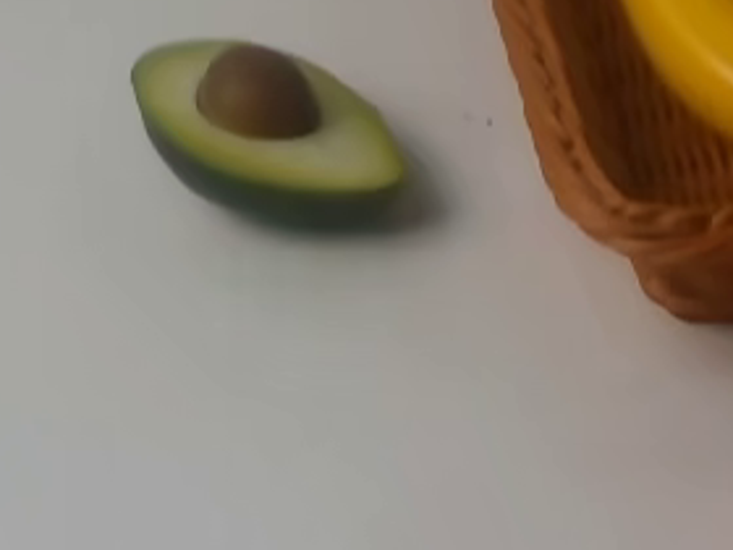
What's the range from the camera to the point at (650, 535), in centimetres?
43.6 centimetres
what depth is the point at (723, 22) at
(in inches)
19.6 inches
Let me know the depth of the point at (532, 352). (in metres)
0.483 metres
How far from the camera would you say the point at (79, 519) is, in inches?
18.0 inches
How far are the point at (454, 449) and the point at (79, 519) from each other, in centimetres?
10.7 centimetres
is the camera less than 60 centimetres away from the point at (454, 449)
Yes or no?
yes
